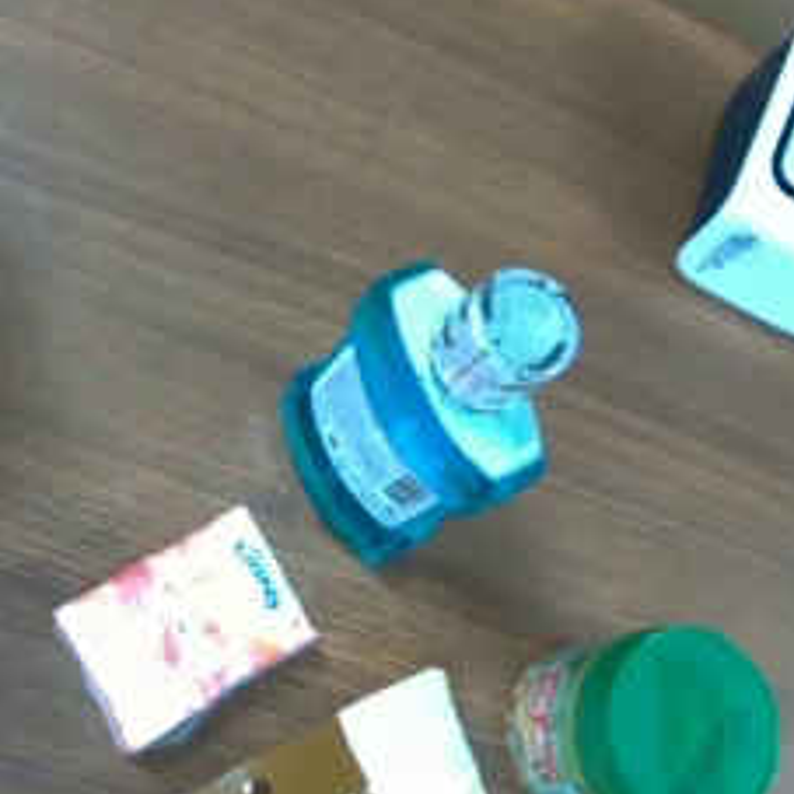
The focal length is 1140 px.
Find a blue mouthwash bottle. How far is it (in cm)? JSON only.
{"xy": [417, 449], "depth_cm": 33.7}
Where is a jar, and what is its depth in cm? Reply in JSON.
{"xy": [641, 732], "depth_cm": 36.4}
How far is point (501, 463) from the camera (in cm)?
32.5
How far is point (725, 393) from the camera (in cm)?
52.7
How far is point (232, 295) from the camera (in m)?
0.457
